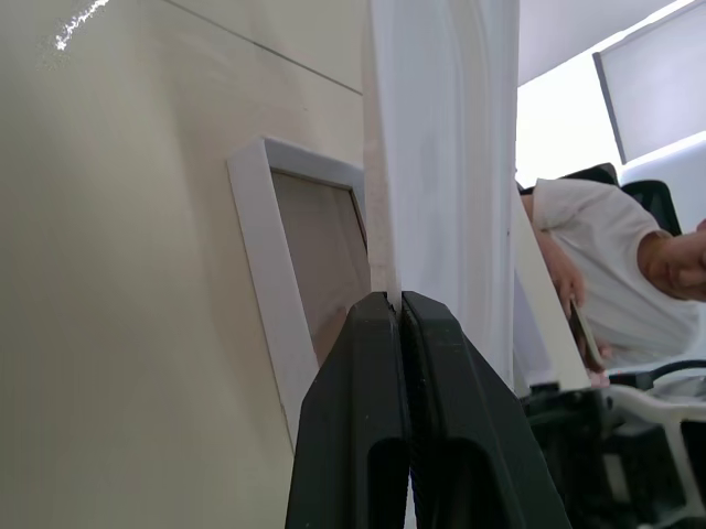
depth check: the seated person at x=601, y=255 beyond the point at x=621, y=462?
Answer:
Yes
